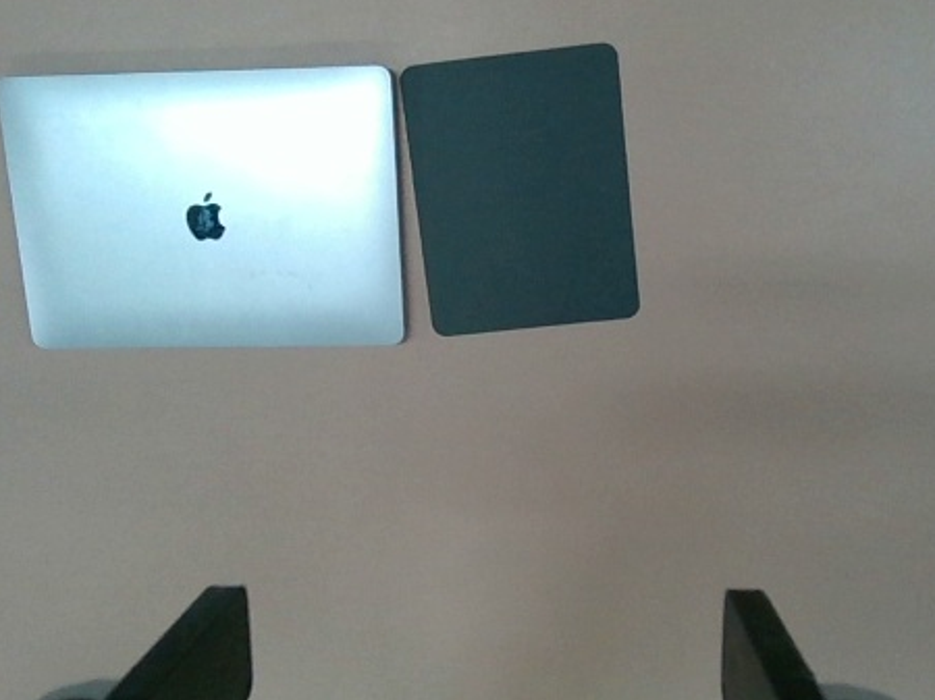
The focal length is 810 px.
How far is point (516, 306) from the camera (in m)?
0.637
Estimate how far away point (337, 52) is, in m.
0.604
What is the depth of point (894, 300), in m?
0.628
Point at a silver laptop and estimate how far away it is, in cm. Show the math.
Position in the image: (200, 208)
Edge pixels: (14, 216), (397, 204)
Apparent size = sqrt((397 - 14)^2 + (216 - 204)^2) = 383 px
True size ≈ 30.6 cm
Depth = focal length * true size / apparent size = 810 * 30.6 / 383 = 64.7 cm
